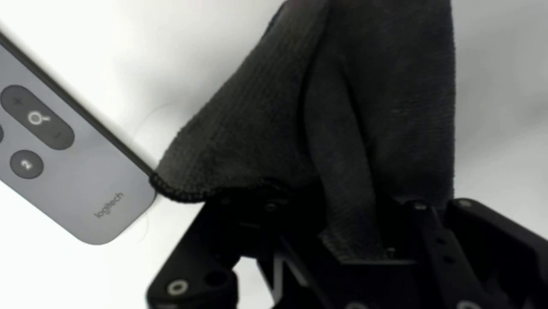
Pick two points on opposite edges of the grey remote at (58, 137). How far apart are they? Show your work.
Real size ≈ 4.9 cm
Edges: (12, 189), (84, 109)
Apparent size = √((84 − 12)² + (189 − 109)²) = 108 px
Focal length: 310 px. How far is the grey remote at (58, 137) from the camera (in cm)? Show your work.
Depth = focal length × real size / apparent size = 310 × 4.9 / 108 = 14.1 cm
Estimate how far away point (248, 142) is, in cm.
11.6
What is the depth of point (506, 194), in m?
0.186
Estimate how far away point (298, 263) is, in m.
0.085
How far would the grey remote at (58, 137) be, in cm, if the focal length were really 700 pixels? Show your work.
Depth = focal length × real size / apparent size = 700 × 4.9 / 108 = 31.8 cm
